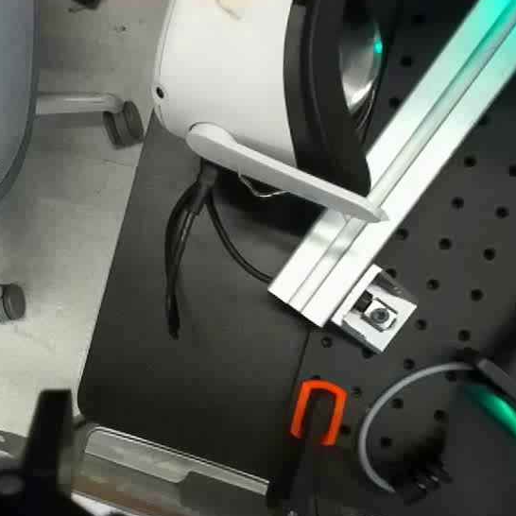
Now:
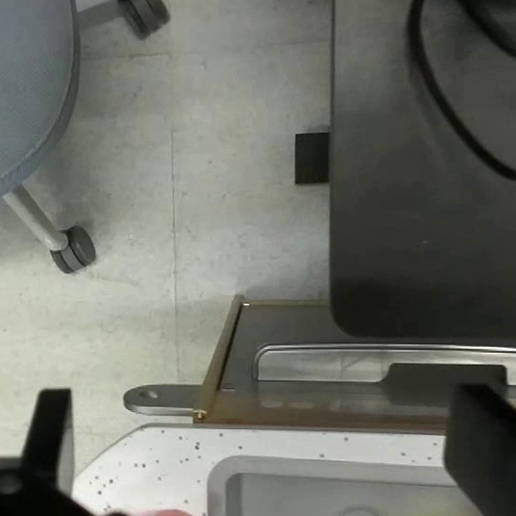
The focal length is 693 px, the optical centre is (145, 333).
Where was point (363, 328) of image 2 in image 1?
[96, 415]
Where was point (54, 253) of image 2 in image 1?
out of view
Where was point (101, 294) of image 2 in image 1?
[19, 349]
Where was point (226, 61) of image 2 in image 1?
hidden
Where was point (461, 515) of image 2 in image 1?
out of view
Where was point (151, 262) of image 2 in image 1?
[70, 334]
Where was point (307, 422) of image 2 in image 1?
[91, 491]
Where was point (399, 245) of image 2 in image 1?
[133, 363]
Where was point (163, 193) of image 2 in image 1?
[97, 279]
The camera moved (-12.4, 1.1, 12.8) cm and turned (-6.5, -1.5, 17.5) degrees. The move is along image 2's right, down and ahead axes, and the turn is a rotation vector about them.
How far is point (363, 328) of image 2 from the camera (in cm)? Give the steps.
Match in image 1: (96, 415)
Lens distortion: small
Without the rotation = (96, 415) rotated by (6.5, 1.5, -17.5) degrees = (129, 345)
Parallax in x = 129 − 363 = -234 px
Pixels from centre = 129 − 145 = -16 px
Depth = (focal length × move right − pixels from centre × move ahead) / parallax = (693 × (-12.4) − (-16) × 12.8) / (-234) = (-8593.2 − (-204.8)) / (-234) = -8388.4 / (-234) = 35.8 cm
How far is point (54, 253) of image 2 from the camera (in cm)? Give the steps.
Match in image 1: out of view, so can't triangulate
Depth by eye ≈ 104.7 cm
